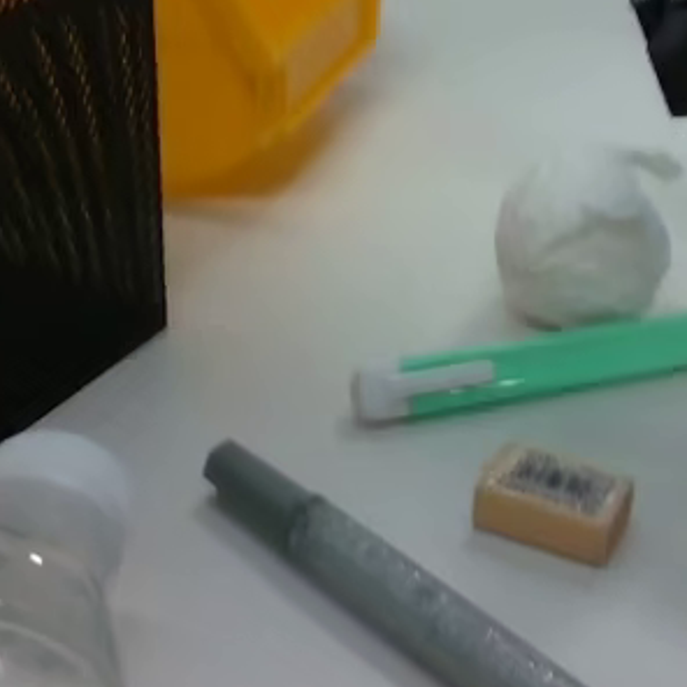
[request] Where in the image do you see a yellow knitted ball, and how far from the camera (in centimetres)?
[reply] Not in frame.
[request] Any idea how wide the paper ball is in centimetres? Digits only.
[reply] 4.8
